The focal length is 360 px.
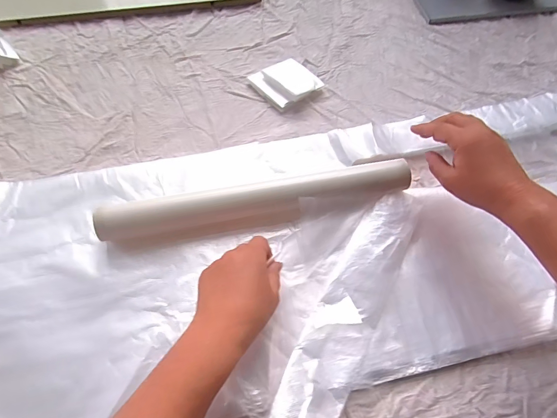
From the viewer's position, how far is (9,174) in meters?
0.456

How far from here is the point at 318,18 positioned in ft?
2.091

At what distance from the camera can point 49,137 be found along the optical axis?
487 mm

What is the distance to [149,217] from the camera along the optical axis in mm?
406

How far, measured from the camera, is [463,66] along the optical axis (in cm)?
58.0

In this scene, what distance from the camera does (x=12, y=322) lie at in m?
0.353

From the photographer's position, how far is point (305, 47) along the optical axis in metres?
0.594

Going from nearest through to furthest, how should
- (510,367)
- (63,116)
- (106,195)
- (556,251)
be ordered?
(556,251), (510,367), (106,195), (63,116)

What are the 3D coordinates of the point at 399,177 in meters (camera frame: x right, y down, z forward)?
(0.146, -0.038, 0.430)

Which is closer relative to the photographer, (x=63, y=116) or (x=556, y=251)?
(x=556, y=251)

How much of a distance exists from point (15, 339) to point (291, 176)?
13.41 inches

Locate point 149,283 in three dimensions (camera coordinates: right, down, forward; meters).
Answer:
(-0.138, 0.080, 0.381)

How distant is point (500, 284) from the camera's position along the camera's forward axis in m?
0.393

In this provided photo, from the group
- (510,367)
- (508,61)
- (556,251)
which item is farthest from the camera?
(508,61)

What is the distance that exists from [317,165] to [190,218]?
175mm

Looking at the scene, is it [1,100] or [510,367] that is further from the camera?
[1,100]

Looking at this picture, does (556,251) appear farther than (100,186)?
No

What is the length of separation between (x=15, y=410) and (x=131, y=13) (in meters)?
0.609

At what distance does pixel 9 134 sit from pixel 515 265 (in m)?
0.660

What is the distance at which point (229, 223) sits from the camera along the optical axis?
1.387 ft

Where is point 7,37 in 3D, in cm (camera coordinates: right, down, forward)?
(-43.5, -27.6, 57.3)

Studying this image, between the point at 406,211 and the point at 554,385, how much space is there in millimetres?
222

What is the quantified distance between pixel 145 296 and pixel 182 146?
0.694 ft
